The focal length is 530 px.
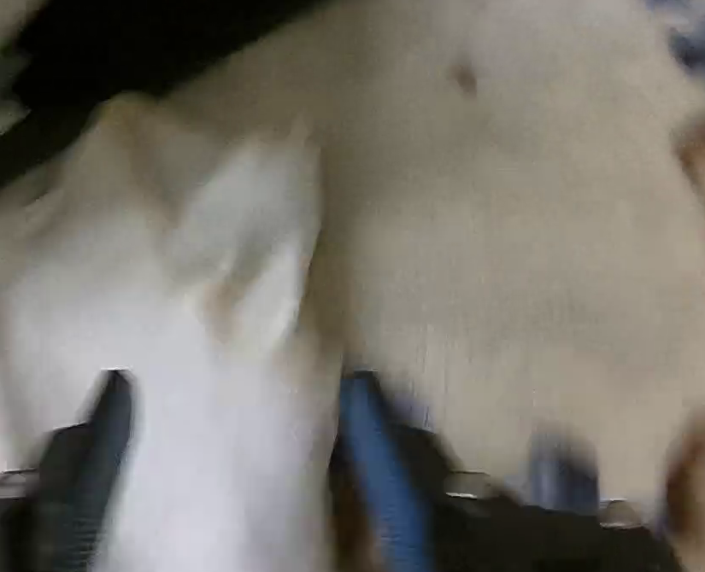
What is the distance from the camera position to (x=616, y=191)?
145 millimetres

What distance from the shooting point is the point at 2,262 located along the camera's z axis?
279 mm

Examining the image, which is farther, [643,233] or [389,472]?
[643,233]

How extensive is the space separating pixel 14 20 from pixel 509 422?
0.229m

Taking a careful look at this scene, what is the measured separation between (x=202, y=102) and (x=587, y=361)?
17.9 centimetres

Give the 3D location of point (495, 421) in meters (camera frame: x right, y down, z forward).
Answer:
(0.049, 0.045, 0.169)

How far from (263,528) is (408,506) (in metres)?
0.150

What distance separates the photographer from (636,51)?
5.34 inches

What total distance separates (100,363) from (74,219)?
3.04 inches

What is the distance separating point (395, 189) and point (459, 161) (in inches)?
0.97

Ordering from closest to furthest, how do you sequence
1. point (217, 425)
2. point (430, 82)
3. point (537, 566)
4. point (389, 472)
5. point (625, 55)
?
point (537, 566)
point (389, 472)
point (625, 55)
point (430, 82)
point (217, 425)

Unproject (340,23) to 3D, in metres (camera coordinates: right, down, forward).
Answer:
(-0.001, -0.097, 0.178)

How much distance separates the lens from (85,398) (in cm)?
24.8

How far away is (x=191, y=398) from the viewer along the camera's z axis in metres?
0.218

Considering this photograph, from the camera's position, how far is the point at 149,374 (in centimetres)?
22.6

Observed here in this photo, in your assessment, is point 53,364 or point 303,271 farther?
point 53,364

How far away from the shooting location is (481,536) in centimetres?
7.2

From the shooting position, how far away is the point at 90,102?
211 mm

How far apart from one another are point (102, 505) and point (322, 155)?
142 millimetres

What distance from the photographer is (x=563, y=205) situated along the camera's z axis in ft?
0.505

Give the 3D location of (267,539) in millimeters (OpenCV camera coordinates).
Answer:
(-32, 110, 206)

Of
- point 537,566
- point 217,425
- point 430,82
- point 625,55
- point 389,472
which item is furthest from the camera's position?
point 217,425

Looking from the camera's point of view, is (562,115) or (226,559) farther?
(226,559)
